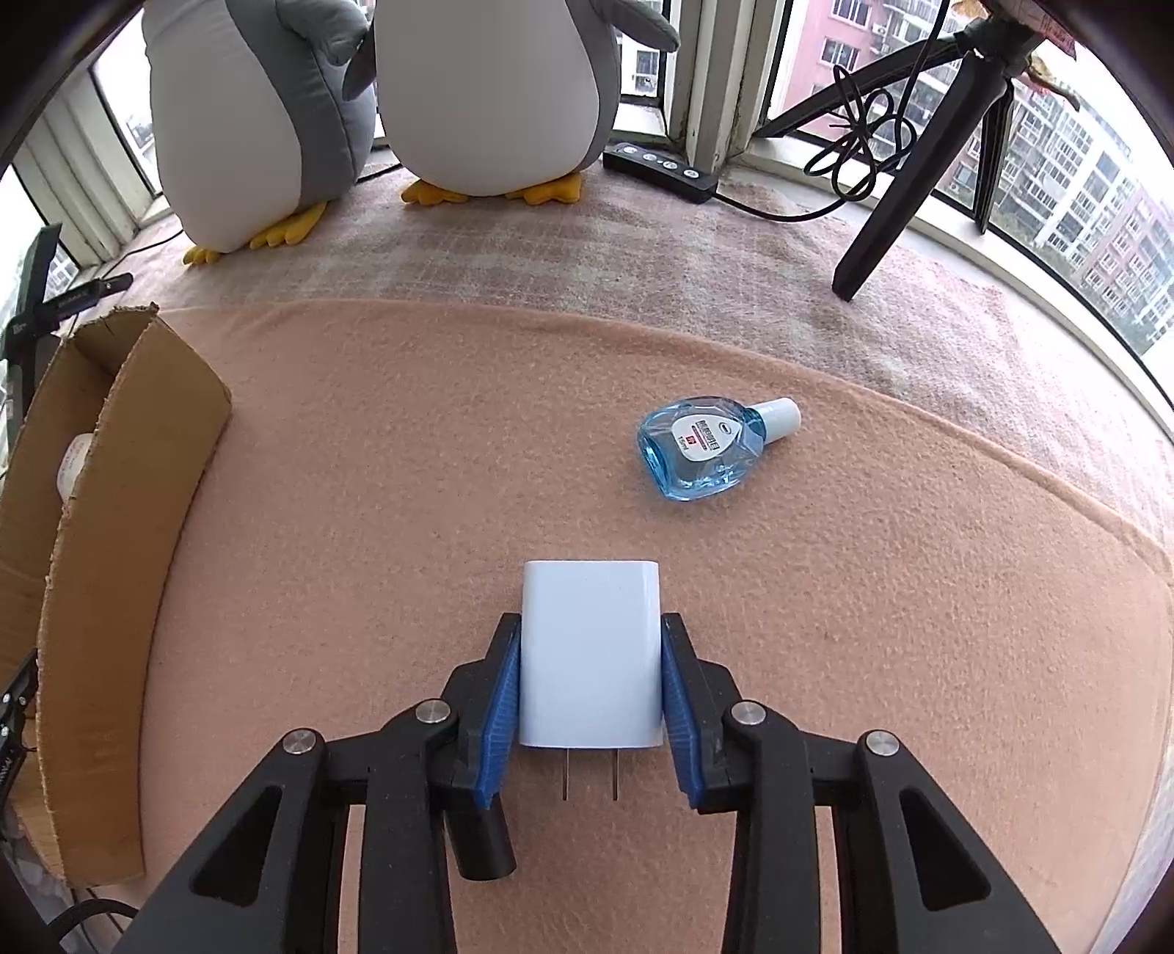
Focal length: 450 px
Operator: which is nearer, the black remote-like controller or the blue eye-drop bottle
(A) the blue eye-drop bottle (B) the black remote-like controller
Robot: A
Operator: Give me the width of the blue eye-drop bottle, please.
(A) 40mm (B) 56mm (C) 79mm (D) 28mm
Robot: D
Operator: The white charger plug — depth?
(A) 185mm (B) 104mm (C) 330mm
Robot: B
